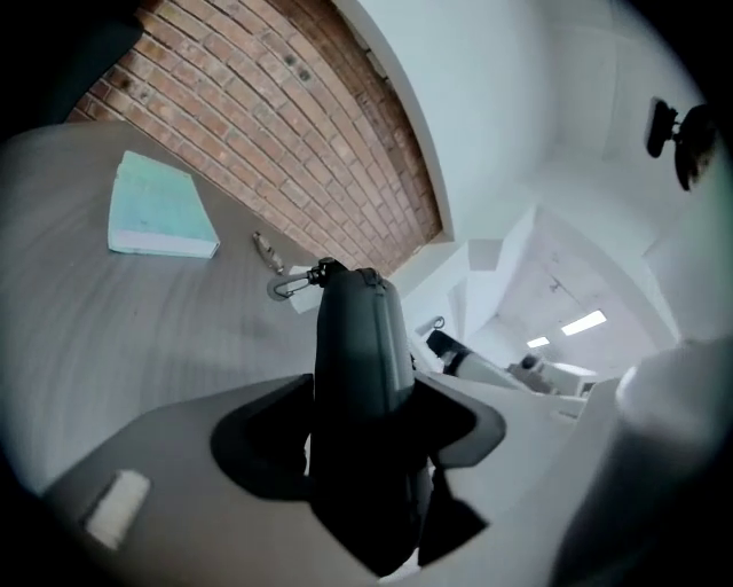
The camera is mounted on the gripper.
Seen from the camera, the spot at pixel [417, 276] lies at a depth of 1.050 m.
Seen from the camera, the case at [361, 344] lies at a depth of 0.092 m.
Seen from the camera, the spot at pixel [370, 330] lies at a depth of 0.095 m.
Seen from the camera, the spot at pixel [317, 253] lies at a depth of 0.778 m.
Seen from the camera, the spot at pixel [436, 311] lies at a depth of 2.122 m.
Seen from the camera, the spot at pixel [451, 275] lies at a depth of 1.157 m.
